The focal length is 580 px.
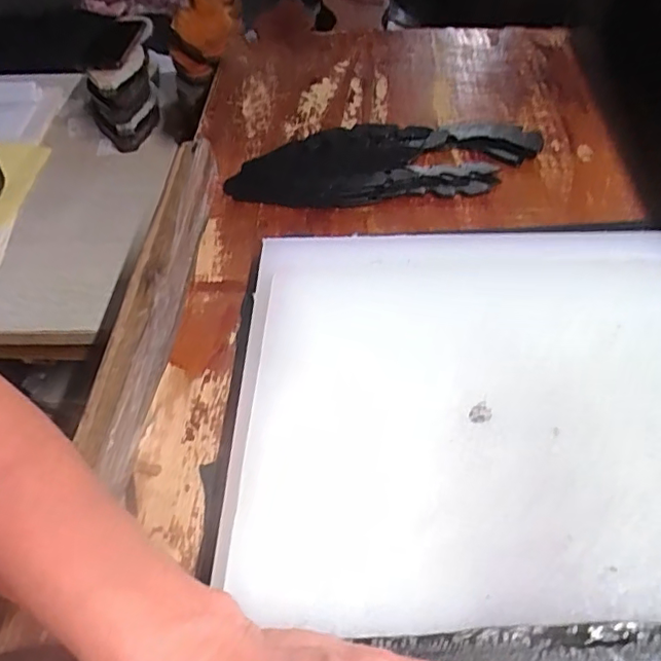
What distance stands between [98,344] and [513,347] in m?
0.547

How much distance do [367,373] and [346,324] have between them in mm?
41

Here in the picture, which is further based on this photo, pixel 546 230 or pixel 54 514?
pixel 546 230

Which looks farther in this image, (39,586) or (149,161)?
(149,161)

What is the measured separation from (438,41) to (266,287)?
488 millimetres

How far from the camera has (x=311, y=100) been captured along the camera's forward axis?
2.277 ft

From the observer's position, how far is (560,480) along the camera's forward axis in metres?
0.323

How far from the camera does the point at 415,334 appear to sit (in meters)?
0.391

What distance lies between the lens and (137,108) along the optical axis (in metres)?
1.018

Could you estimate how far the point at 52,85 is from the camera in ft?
3.668

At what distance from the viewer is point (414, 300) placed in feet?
1.366

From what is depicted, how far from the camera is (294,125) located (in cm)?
65.4

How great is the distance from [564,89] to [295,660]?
0.658 meters

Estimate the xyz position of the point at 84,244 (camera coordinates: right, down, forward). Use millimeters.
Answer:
(-352, -124, 825)

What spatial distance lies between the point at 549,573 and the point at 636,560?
0.148 feet

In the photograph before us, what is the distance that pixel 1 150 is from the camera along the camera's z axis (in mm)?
960

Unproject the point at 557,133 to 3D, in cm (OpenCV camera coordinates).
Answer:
(24.0, -20.9, 61.6)

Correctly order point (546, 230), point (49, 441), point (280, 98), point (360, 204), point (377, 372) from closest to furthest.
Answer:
point (49, 441) → point (377, 372) → point (546, 230) → point (360, 204) → point (280, 98)

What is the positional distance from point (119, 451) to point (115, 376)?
0.189ft

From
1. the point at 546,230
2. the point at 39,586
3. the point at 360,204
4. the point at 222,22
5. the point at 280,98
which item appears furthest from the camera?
the point at 222,22

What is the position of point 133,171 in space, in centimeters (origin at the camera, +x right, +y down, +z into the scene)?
(-32.8, -26.5, 96.1)

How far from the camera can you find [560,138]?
0.600 meters

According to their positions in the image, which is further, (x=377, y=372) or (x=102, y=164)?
(x=102, y=164)
